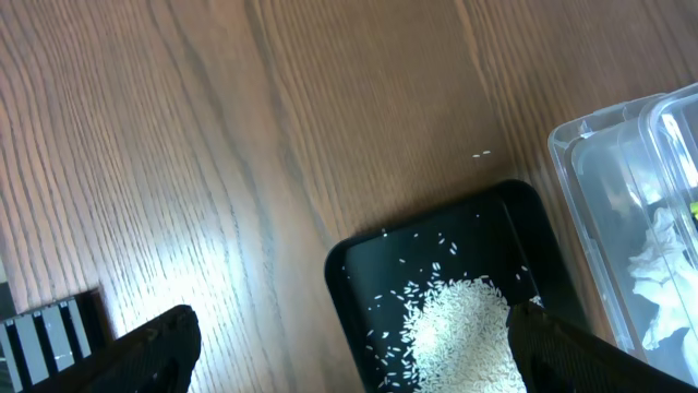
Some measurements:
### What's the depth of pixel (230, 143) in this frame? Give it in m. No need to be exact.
About 0.32 m

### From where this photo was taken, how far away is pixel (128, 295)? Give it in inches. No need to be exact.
About 12 in

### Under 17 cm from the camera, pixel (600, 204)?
No

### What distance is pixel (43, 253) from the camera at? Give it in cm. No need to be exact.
About 30 cm

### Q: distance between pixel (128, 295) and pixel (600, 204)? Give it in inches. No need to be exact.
About 17 in

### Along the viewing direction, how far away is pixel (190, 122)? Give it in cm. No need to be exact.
About 31 cm

